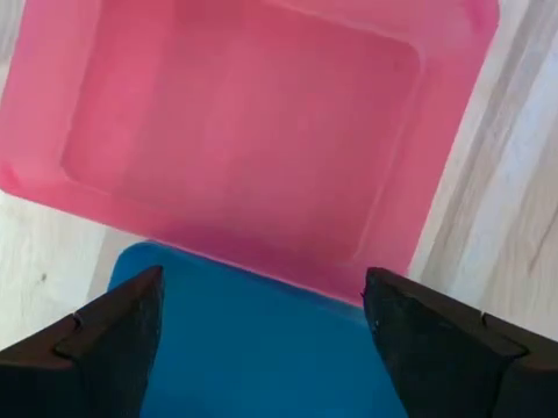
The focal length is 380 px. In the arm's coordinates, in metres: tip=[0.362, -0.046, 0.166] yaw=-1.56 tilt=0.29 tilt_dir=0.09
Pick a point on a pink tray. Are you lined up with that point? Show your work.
Pink tray: at (229, 125)
Spot straight below the gripper: (246, 226)
Offset right in the image ≈ -0.012 m
Offset up in the image ≈ 0.074 m
Image right, in the arm's axes = (cos(yaw), sin(yaw)) = (cos(-1.56), sin(-1.56)) = (0.011, -1.000)
Image up, in the arm's axes = (-sin(yaw), cos(yaw)) = (1.000, 0.011)
Move = offset right × image right + offset up × image up = -0.012 × (0.011, -1.000) + 0.074 × (1.000, 0.011) = (0.074, 0.013) m
Goal = tip + move = (0.362, -0.046) + (0.074, 0.013) = (0.436, -0.033) m
Distance to move = √(0.074² + 0.013²) = 0.075 m
Lined up (within 0.02 m)? 0.075 ≥ 0.02, so no
